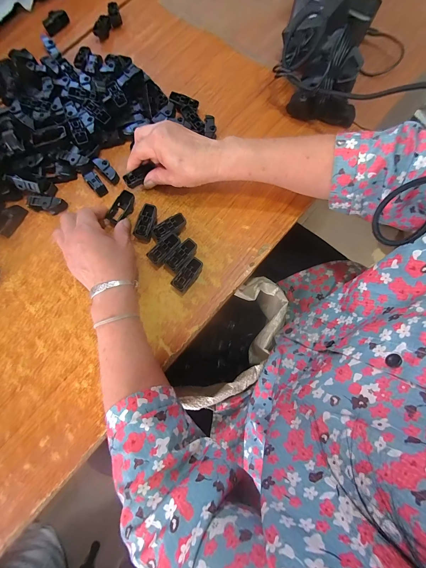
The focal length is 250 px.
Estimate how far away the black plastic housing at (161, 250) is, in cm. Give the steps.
Opposite edges: (177, 236), (151, 262)
Physical size ≈ 5.3 cm
Size in the image = √((177 − 151)² + (262 − 236)²) = 37 px
Distance from the camera = focal length × physical size ÷ size in the image = 250 × 5.3 ÷ 37 = 35.8 cm
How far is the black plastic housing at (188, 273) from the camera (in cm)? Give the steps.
Opposite edges: (200, 260), (175, 289)
Physical size ≈ 5.3 cm
Size in the image = √((200 − 175)² + (289 − 260)²) = 38 px
Distance from the camera = focal length × physical size ÷ size in the image = 250 × 5.3 ÷ 38 = 34.9 cm
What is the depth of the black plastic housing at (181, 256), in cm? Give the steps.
Opposite edges: (168, 269), (195, 242)
Physical size ≈ 5.4 cm
Size in the image = √((195 − 168)² + (269 − 242)²) = 38 px
Distance from the camera = focal length × physical size ÷ size in the image = 250 × 5.4 ÷ 38 = 35.5 cm
